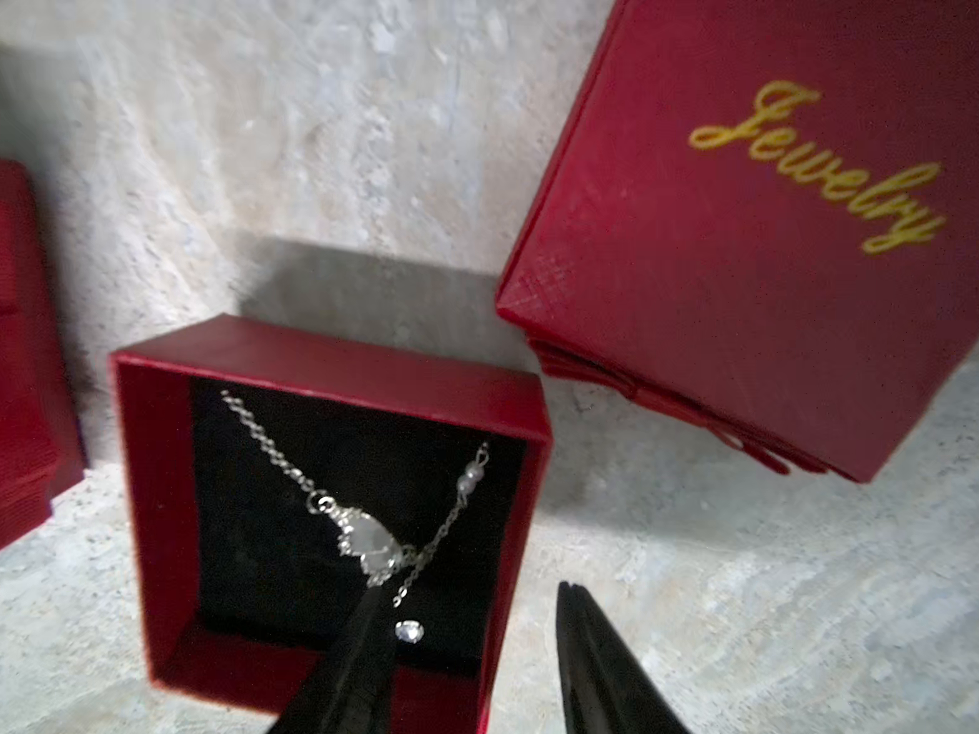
If the red jewelry box at (791,222) stays put, does the black foam insert need a nudge closer to the camera or farther from the camera to meet it?
A) closer
B) farther

A)

Does the black foam insert have to move left or right to be centred horizontally in the picture?
A) right
B) left

A)

Which side of the image would the red jewelry box at (791,222) move toward on its way to the black foam insert, the left or the right?
A) right
B) left

B)

As seen in this image, should the gripper go down or up to get clear of the red jewelry box at (791,222)?
A) up
B) down

B)

In the image, is the black foam insert down or up with respect to the red jewelry box at (791,222)?
A) up
B) down

B)

